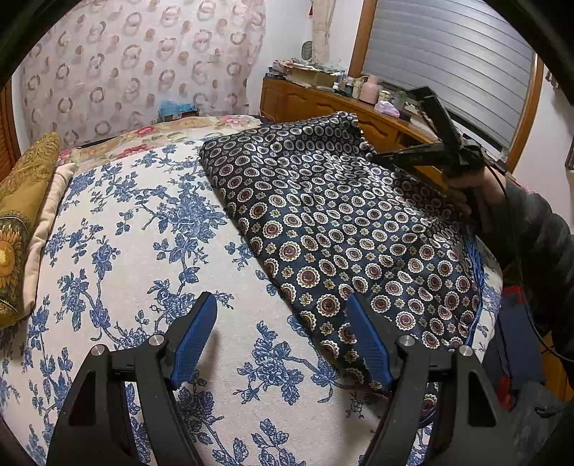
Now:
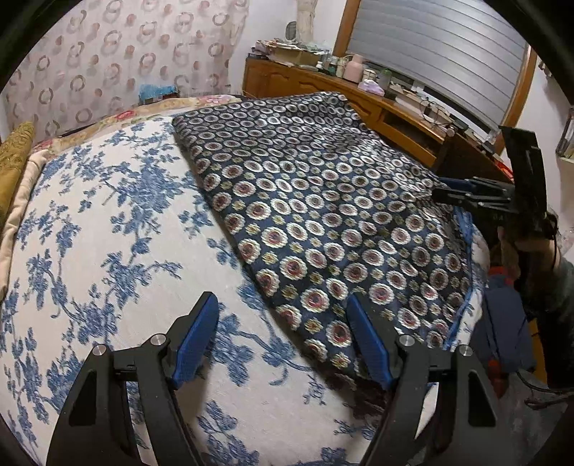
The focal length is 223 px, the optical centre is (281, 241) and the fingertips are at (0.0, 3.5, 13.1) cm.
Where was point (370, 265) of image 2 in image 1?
[392, 295]
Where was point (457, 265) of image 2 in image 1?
[467, 285]
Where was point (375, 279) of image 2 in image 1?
[399, 308]
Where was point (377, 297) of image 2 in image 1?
[402, 324]
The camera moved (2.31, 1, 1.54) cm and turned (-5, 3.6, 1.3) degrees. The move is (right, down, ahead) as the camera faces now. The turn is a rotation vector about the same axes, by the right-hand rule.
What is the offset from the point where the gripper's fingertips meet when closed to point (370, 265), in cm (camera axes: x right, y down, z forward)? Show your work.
Same point in image 1: (392, 295)
Lens distortion: too large to triangulate
Depth ~ 15.4 cm
Right of the camera ~ 6.6 cm
Down from the camera ~ 1.8 cm
Offset = (right, down, depth) - fingertips = (6.6, 1.8, 15.4) - (0.0, 3.5, 13.1) = (6.6, -1.7, 2.3) cm
Between the fingers? no
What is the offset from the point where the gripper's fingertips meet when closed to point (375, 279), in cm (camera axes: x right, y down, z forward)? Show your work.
Same point in image 1: (399, 308)
Lens distortion: too large to triangulate
Depth ~ 14.7 cm
Right of the camera ~ 6.7 cm
Down from the camera ~ 2.7 cm
Offset = (right, down, depth) - fingertips = (6.7, 2.7, 14.7) - (0.0, 3.5, 13.1) = (6.7, -0.8, 1.6) cm
Between the fingers? no
